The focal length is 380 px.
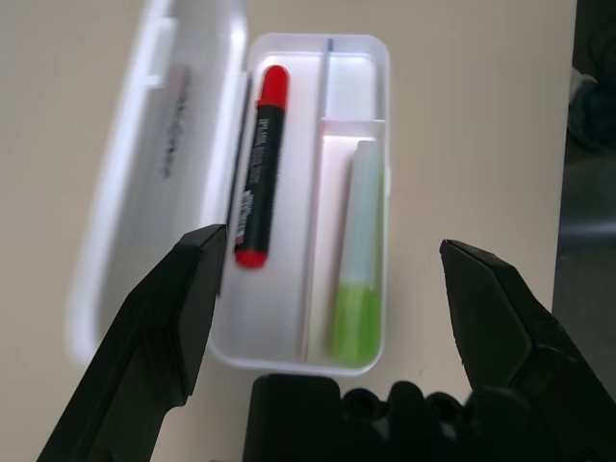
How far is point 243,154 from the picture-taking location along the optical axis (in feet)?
0.712

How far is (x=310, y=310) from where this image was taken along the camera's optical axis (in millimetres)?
196

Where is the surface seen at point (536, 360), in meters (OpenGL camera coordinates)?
(0.045, -0.025, -0.075)

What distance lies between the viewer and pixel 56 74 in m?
0.269

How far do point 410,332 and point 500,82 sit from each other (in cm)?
16.3

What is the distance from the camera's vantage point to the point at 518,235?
0.657 ft

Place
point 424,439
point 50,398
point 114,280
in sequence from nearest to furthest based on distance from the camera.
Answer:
point 424,439, point 114,280, point 50,398

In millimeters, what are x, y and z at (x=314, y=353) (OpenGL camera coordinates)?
(3, -60, -189)

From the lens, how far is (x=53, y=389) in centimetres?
19.6

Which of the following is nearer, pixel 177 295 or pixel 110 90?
pixel 177 295

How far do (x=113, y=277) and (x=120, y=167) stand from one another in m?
0.034

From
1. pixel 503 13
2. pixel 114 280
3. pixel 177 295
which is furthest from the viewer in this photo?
pixel 503 13

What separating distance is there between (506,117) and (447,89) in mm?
39

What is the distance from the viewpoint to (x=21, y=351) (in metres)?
0.204

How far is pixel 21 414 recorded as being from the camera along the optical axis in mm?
193

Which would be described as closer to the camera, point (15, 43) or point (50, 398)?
point (50, 398)

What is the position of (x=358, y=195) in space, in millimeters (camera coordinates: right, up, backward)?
(26, 19, -198)

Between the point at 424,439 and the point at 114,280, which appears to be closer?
the point at 424,439

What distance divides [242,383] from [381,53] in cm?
20.7

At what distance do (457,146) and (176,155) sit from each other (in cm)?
15.5

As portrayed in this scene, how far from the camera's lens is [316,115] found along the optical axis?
230mm

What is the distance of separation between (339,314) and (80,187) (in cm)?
17.8

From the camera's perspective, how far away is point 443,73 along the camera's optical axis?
0.239 meters
